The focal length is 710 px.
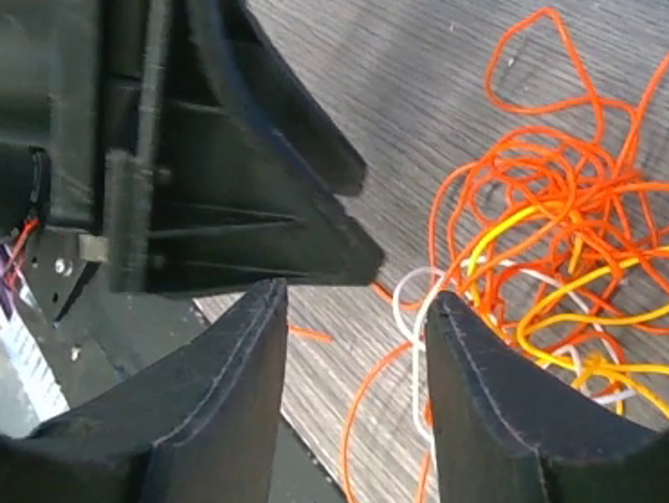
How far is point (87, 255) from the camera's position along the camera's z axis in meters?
0.21

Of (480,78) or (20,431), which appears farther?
(20,431)

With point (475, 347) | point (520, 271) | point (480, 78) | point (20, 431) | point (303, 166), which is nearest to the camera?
point (475, 347)

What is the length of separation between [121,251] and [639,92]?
0.17m

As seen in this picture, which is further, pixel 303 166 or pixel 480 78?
pixel 480 78

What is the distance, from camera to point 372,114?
0.989ft

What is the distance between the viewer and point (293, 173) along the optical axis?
20.2 cm

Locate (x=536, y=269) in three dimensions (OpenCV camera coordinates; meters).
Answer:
(0.068, 0.006, 0.234)

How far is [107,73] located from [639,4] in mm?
175

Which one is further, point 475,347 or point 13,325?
point 13,325

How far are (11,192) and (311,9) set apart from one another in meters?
0.23

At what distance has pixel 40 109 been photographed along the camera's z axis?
7.56 inches

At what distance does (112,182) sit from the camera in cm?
18.6

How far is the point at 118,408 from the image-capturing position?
85 mm

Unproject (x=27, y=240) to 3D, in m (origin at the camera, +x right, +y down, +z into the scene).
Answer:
(-0.194, -0.007, 0.455)

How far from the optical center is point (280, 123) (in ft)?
0.84

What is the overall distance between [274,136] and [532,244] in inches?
3.87

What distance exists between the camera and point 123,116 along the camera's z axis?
184 mm

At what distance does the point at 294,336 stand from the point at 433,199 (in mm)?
86

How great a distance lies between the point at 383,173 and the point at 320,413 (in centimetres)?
10.1

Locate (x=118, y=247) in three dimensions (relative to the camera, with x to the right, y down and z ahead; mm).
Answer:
(-59, -1, 196)

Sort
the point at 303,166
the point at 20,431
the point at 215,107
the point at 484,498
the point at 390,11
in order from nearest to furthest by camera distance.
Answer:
1. the point at 484,498
2. the point at 215,107
3. the point at 303,166
4. the point at 390,11
5. the point at 20,431

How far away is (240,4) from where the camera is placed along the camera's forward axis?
233 mm
